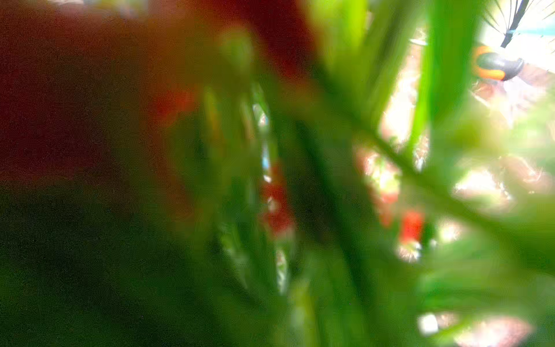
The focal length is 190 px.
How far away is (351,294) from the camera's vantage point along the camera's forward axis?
71mm

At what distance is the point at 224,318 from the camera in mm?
64

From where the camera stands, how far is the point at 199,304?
0.063 m

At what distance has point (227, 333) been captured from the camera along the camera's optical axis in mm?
61

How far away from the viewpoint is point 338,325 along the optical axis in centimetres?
6.8

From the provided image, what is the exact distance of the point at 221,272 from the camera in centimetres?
7.0

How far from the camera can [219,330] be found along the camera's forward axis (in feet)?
0.201

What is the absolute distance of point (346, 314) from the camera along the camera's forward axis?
69 mm

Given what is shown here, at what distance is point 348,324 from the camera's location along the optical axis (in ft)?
0.219

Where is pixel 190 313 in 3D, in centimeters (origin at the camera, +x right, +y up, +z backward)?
(-2.7, -4.2, -6.1)
